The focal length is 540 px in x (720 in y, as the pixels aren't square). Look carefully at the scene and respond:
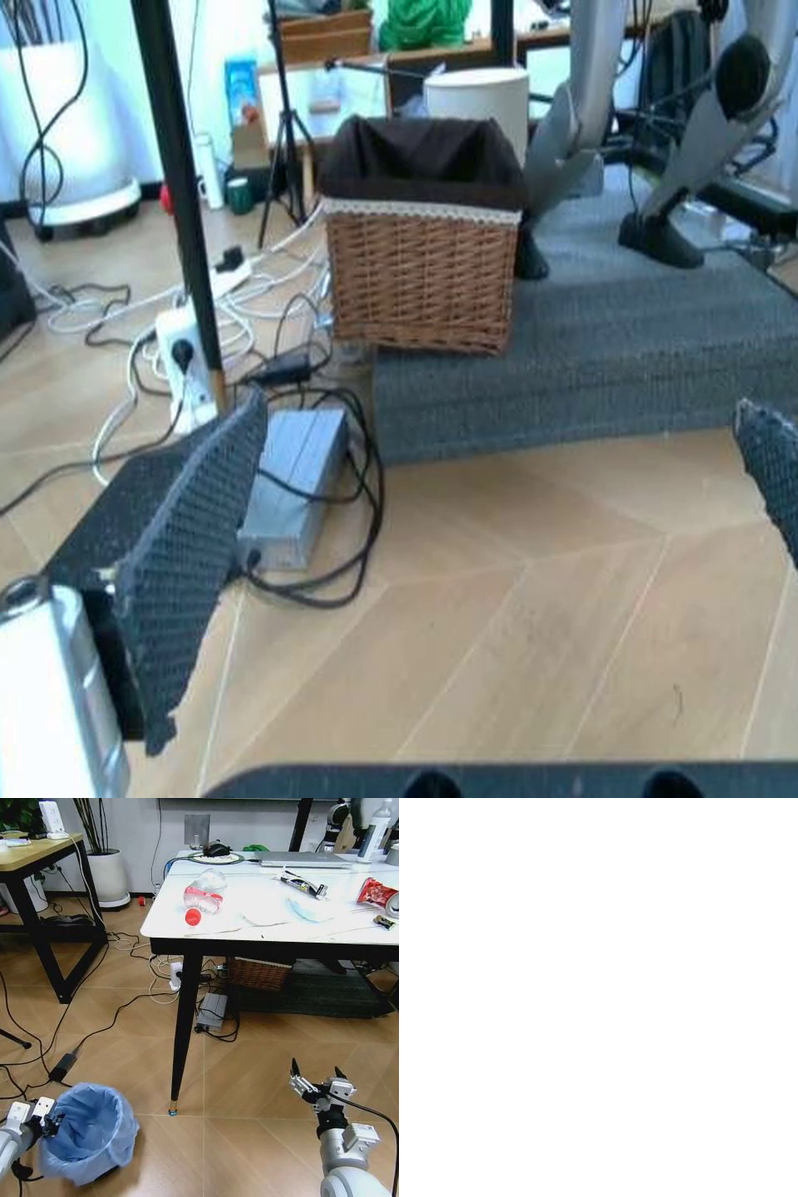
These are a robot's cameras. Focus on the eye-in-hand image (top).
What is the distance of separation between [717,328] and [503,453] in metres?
0.40

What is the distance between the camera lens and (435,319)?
0.88 m

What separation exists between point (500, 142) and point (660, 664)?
0.71 meters

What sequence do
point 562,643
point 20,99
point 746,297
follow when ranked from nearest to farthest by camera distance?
1. point 562,643
2. point 746,297
3. point 20,99

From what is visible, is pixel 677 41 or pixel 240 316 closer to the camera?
pixel 240 316

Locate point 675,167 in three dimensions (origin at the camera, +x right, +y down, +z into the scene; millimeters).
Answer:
(549, -345, 1016)

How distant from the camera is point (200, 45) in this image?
7.528ft

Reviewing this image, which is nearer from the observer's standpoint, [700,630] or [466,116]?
[700,630]

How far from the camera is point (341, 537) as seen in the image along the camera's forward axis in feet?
2.63

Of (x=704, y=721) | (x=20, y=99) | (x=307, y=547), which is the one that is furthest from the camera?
(x=20, y=99)

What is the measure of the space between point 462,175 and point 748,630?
84.9 cm

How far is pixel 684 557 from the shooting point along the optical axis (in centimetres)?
69.2

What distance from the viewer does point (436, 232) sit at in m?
0.82

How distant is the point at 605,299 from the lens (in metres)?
0.99

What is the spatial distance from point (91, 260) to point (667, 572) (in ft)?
6.49

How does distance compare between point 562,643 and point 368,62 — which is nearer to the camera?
point 562,643

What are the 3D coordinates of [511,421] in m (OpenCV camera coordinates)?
(0.189, 0.026, 0.880)

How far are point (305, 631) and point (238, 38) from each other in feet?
7.06

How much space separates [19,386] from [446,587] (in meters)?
1.11

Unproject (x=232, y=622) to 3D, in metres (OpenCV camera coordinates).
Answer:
(-0.212, 0.217, 0.719)

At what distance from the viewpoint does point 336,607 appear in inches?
28.04

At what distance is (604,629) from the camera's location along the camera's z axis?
25.00 inches

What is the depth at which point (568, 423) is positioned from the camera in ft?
2.88
